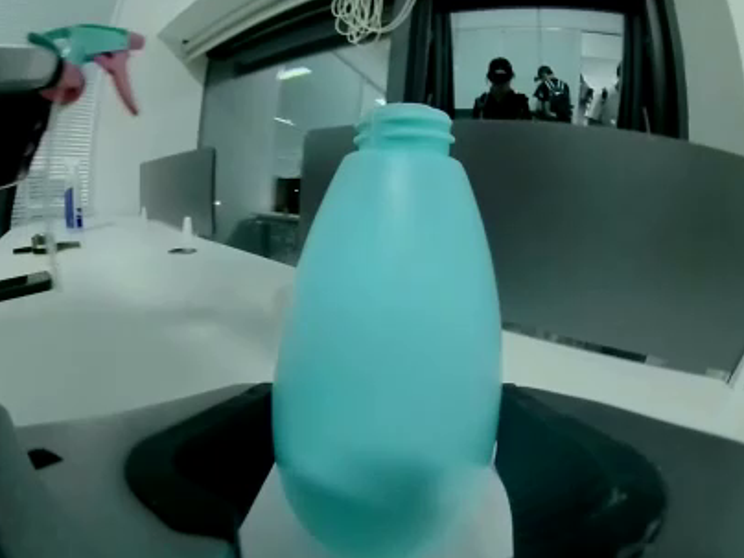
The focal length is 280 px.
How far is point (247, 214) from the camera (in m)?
1.76
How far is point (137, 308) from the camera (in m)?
0.27
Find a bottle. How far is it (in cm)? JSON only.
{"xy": [387, 374], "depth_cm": 6.0}
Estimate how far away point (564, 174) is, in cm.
25.9
